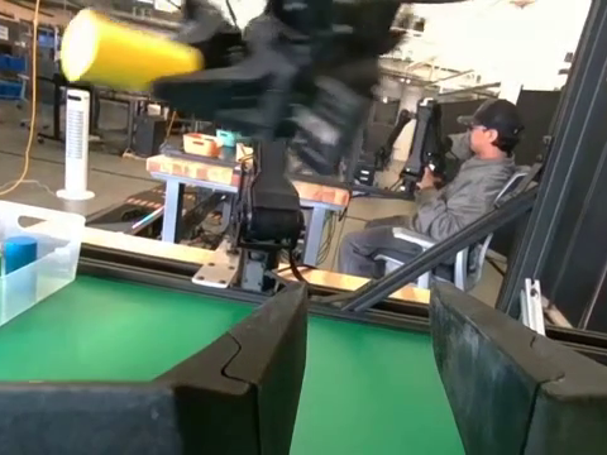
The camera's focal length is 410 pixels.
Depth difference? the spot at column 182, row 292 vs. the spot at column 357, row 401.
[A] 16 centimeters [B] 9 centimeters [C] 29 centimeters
[A]
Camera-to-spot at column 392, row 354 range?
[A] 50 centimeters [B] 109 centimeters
[A]
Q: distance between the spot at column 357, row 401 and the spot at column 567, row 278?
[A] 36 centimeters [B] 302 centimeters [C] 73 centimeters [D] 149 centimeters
[B]
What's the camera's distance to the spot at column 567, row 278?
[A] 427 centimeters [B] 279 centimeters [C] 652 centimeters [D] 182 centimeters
[B]
